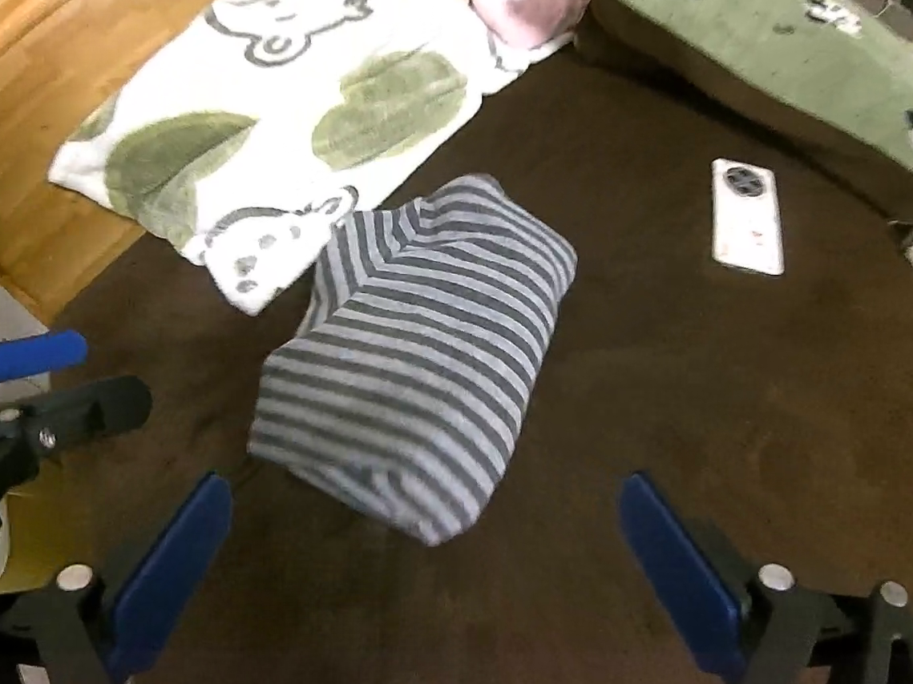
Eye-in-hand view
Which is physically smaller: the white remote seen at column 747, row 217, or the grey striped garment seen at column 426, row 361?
white remote
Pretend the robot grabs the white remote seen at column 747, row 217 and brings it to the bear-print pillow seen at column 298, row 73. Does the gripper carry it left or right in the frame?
left
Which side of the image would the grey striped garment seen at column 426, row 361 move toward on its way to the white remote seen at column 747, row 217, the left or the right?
right
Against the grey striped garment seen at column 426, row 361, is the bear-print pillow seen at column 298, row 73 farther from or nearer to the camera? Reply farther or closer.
farther
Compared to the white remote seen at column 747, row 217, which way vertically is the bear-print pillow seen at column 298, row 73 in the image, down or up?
up
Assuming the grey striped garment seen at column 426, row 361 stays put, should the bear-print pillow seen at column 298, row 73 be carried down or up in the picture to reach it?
down
